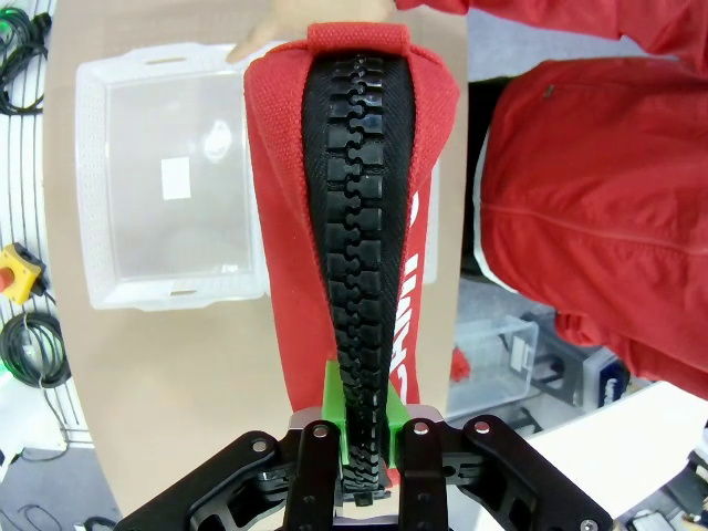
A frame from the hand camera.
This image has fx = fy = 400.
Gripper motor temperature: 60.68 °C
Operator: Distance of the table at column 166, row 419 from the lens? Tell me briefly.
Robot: Estimated at 0.532 m.
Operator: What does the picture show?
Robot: A robot gripper is holding one end of a red fabric item with a big black zipper, above a tan table with a clear plastic bin.
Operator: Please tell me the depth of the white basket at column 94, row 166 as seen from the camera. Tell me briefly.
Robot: 0.399 m from the camera.
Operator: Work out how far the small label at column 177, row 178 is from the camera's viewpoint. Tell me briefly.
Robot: It's about 0.461 m away.
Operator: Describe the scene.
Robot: A black gripper with green finger pads holds the end of a large black zipper on a red fabric item with white lettering. Behind it, a clear white plastic bin sits on a tan tabletop, with black cables and a yellow and red button box off to the left. A person in red clothing is on the right, with a hand reaching toward the top of the fabric item.
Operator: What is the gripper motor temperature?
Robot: 60.68 °C
